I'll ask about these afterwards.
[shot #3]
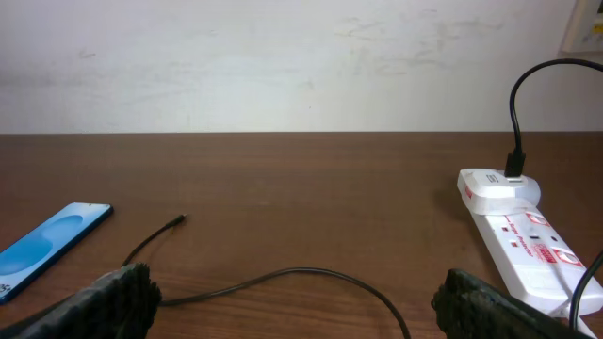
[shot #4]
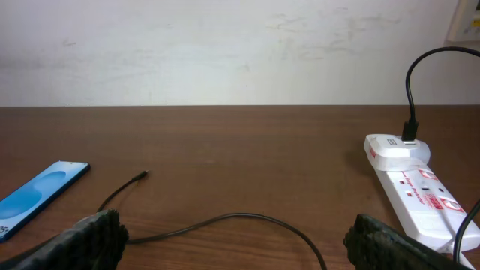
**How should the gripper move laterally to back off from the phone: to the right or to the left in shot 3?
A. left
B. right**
B.

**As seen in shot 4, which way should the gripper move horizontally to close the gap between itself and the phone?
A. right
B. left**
B.

